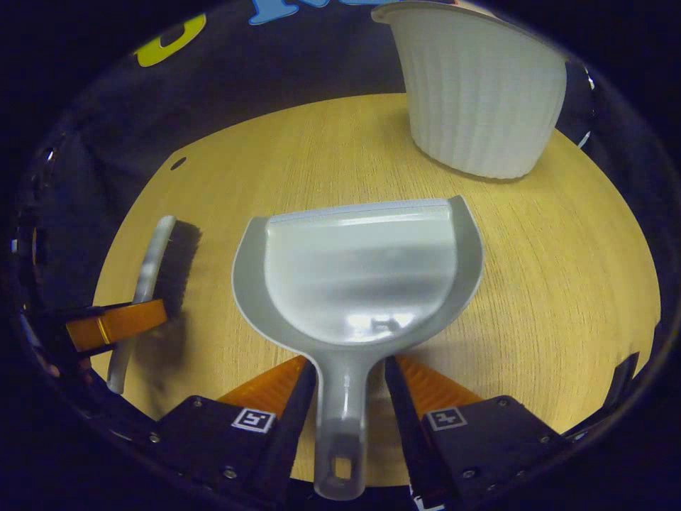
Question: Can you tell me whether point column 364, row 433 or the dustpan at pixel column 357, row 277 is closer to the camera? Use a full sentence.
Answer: When point column 364, row 433 and the dustpan at pixel column 357, row 277 are compared by distance to the camera, the closer is point column 364, row 433.

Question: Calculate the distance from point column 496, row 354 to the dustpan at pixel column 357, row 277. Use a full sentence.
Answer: The dustpan at pixel column 357, row 277 lies at a distance from point column 496, row 354 of about 5.4 inches.

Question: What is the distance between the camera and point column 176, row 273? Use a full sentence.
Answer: From where the picture was taken, point column 176, row 273 is about 9.5 inches away.

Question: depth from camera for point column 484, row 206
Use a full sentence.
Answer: The distance between the lens and point column 484, row 206 is 7.8 inches.

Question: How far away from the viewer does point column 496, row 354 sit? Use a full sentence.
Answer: In camera coordinates, point column 496, row 354 has a depth of 5.1 inches.

